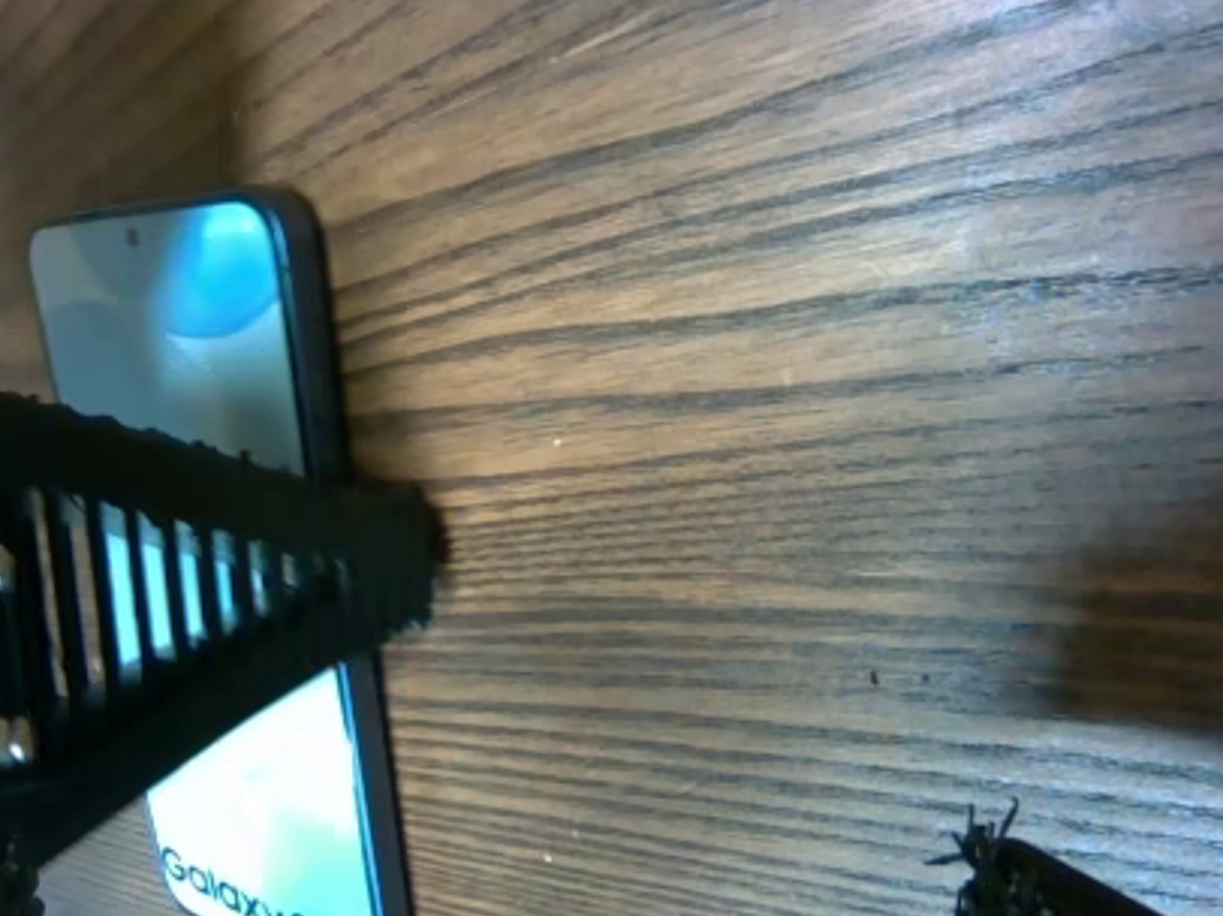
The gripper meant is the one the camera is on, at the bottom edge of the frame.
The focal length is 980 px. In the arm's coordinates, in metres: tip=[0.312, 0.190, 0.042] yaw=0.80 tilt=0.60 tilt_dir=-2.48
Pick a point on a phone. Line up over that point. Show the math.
Phone: pixel (179, 287)
Spot straight below the gripper: (707, 672)
Error right in the image ≈ -0.094 m
Error up in the image ≈ 0.047 m
Image right, in the arm's axes = (cos(yaw), sin(yaw)) = (cos(0.80), sin(0.80)) = (0.697, 0.717)
Image up, in the arm's axes = (-sin(yaw), cos(yaw)) = (-0.717, 0.697)
Move = error right * image right + error up * image up = -0.094 * (0.697, 0.717) + 0.047 * (-0.717, 0.697) = (-0.099, -0.035) m
Target = tip + move = (0.312, 0.190) + (-0.099, -0.035) = (0.213, 0.155) m
Distance to move = sqrt((-0.099)^2 + (-0.035)^2) = 0.105 m
Lined up already (within 0.02 m)? 0.105 >= 0.02, so no
